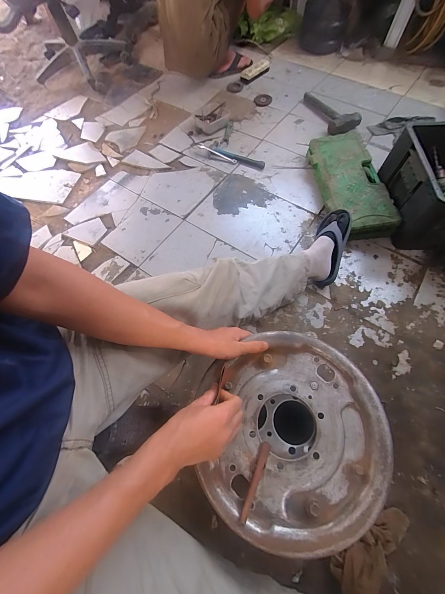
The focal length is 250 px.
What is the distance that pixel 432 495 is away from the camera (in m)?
0.557

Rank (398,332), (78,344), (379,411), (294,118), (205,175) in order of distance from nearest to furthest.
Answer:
(78,344)
(379,411)
(398,332)
(205,175)
(294,118)

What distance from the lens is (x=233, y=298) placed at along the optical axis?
0.499 meters

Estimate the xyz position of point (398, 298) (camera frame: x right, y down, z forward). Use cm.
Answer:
(54.9, 0.6, 77.8)

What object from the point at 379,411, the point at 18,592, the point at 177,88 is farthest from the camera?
the point at 177,88

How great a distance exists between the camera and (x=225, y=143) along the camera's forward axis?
1.147m

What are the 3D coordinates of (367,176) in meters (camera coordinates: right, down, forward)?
(0.530, -0.441, 0.916)

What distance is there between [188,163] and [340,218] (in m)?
0.706

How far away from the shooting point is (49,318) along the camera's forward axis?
0.946 feet

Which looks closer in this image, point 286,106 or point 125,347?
point 125,347

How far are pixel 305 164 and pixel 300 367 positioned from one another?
3.076ft

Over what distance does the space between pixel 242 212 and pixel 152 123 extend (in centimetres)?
74.2

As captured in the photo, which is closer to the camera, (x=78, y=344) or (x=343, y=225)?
(x=78, y=344)

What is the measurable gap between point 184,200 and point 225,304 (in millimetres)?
657

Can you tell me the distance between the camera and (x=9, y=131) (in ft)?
3.959

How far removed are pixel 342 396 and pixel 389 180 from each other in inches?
33.92

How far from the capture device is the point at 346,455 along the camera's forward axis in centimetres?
37.7

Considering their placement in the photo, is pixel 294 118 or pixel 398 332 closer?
pixel 398 332

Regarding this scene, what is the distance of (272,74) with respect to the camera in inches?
53.63

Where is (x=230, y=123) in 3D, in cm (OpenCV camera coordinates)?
(4.0, -84.5, 121.4)

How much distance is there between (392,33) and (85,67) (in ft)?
5.490

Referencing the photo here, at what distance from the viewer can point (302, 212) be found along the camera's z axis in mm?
953

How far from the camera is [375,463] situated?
0.359 metres
